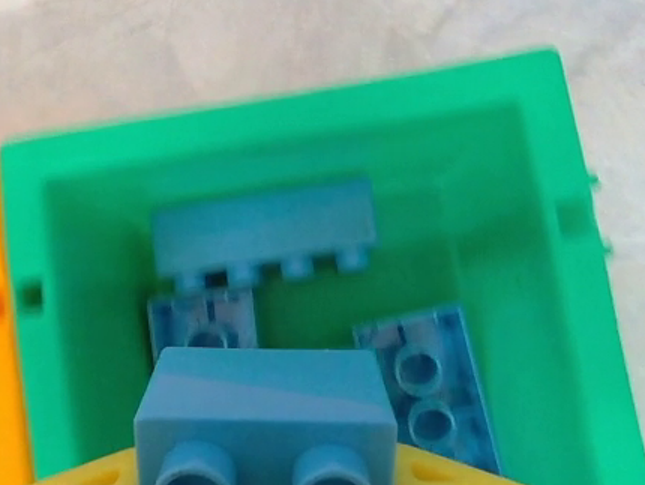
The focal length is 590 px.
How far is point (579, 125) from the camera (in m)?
0.19
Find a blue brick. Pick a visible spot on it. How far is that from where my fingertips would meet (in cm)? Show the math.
Where the fingertips would meet: at (264, 476), depth ≈ 9.3 cm
Blue brick: at (267, 446), depth ≈ 6.9 cm
Ahead = object depth − fingertip depth = 6.9 − 9.3 = -2.4 cm
Right of the fingertips ≈ 0.0 cm
Down from the fingertips ≈ -1.3 cm
Total distance = √(ahead² + right² + down²) = √((-2.4)² + 0.0² + (-1.3)²) = 2.7 cm
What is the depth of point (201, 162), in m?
0.13
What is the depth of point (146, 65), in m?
0.21
